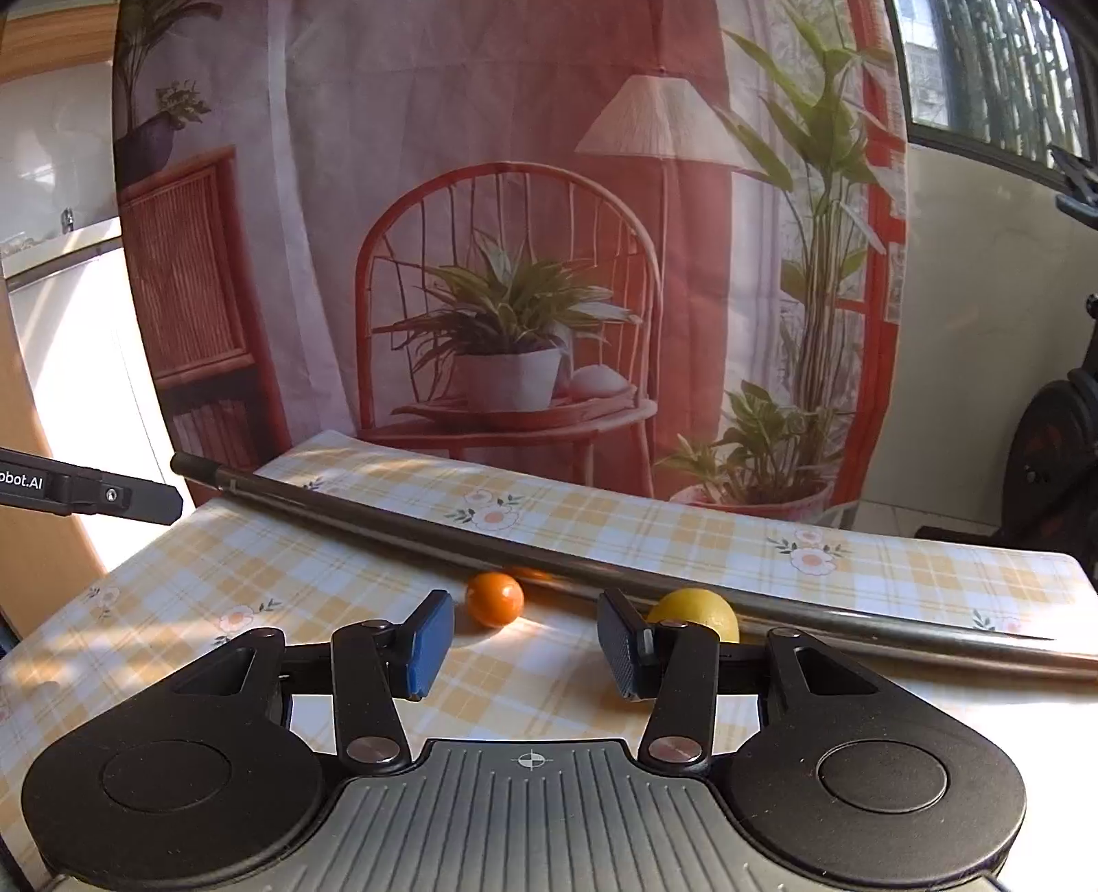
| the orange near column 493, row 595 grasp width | 37 mm |
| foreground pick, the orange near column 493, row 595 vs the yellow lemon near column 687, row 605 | the yellow lemon |
